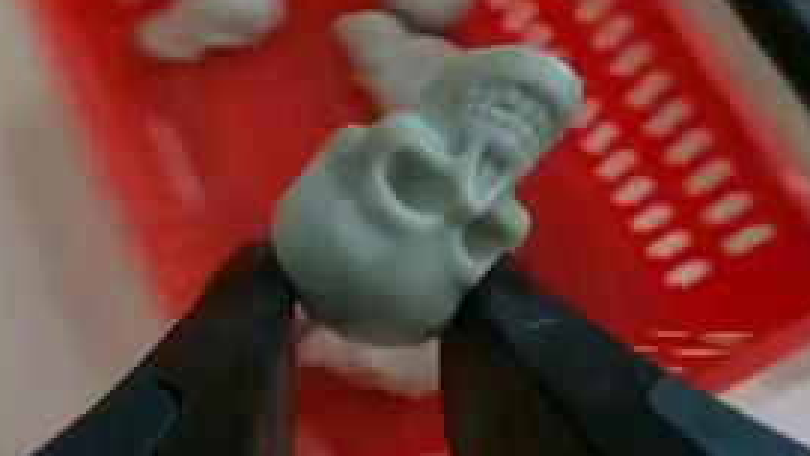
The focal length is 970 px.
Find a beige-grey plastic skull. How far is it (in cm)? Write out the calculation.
Location: (403, 219)
Endpoints: (312, 316), (545, 57)
Size in the image = √((545 - 312)² + (316 - 57)²) = 348 px
Real size ≈ 3.7 cm
Distance from the camera = focal length · real size / size in the image = 970 · 3.7 / 348 = 10.3 cm
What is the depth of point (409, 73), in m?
0.22
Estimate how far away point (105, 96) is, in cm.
18.5
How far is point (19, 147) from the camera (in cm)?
24.0
